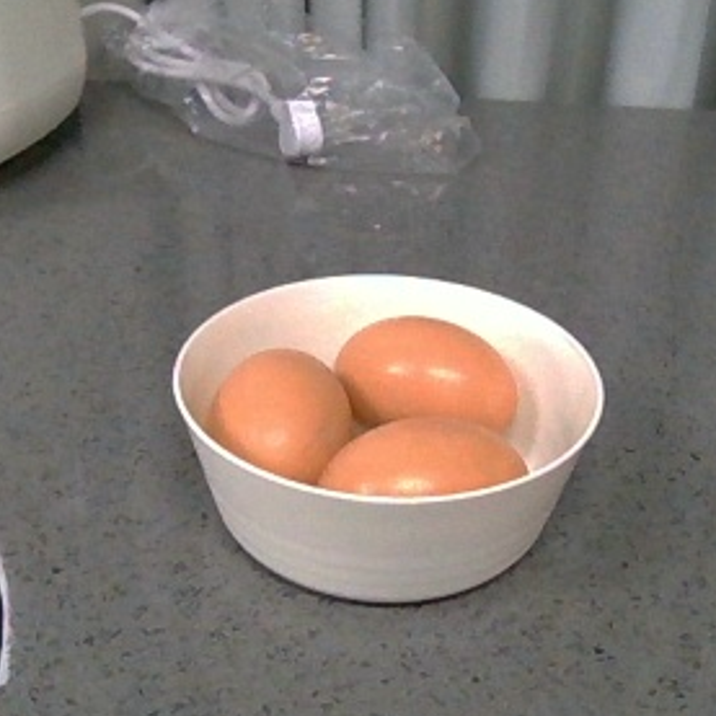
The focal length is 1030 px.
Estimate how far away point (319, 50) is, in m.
0.581
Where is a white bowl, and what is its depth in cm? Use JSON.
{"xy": [363, 549], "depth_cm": 25.1}
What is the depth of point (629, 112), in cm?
66.2
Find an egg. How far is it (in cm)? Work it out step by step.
Position in the image: (414, 458)
Edge pixels: (330, 464), (513, 449)
Apparent size = √((513 - 330)² + (464 - 449)²) = 184 px
Physical size ≈ 4.7 cm
Depth = focal length × physical size / apparent size = 1030 × 4.7 / 184 = 26.3 cm
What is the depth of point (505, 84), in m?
0.688
